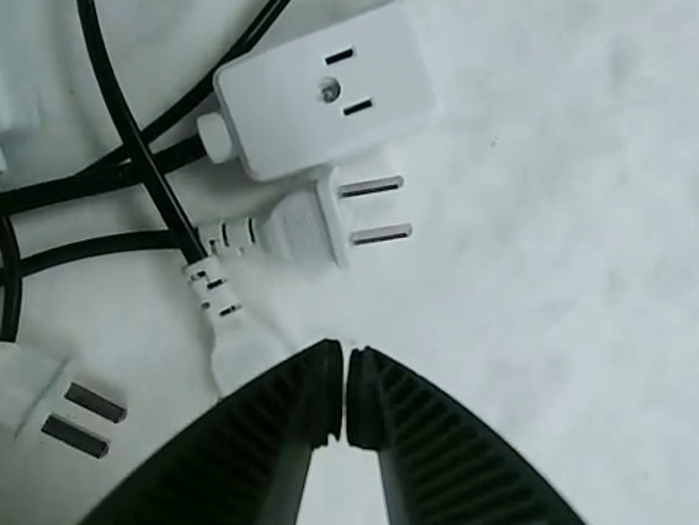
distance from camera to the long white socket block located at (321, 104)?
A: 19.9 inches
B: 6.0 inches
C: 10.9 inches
B
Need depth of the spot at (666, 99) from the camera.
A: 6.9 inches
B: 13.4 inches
A
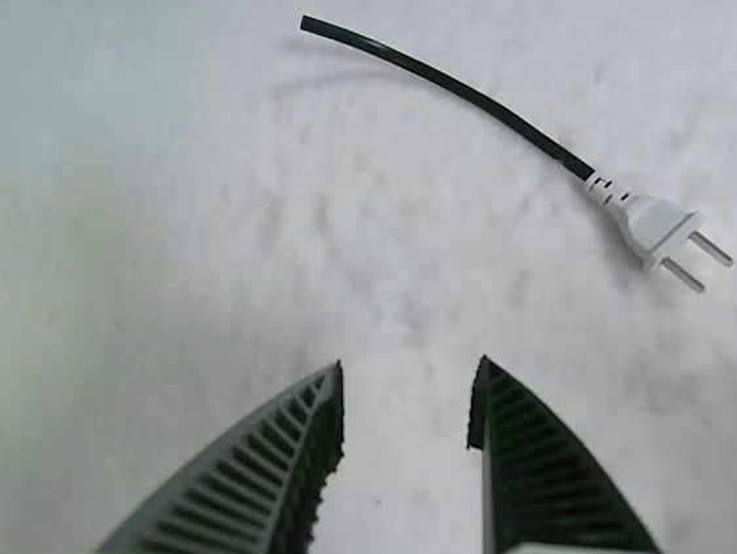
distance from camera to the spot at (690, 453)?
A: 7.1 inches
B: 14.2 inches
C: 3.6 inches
A
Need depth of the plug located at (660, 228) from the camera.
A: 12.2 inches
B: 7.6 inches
B
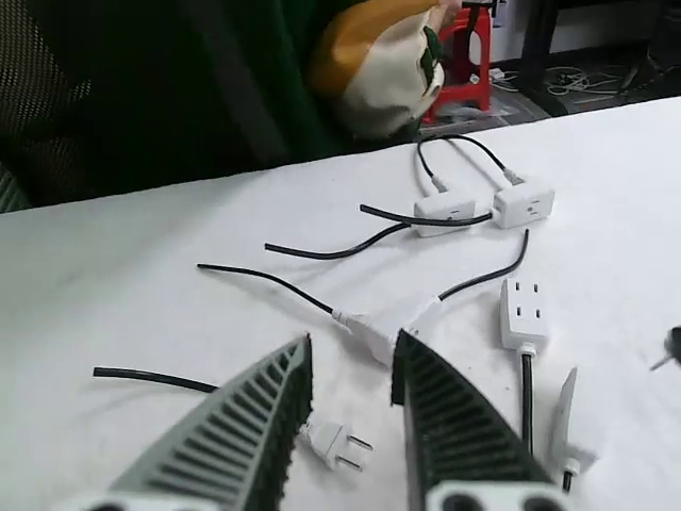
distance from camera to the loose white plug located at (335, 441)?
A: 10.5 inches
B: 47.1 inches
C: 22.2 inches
A
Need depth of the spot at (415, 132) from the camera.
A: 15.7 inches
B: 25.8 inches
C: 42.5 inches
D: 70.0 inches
B
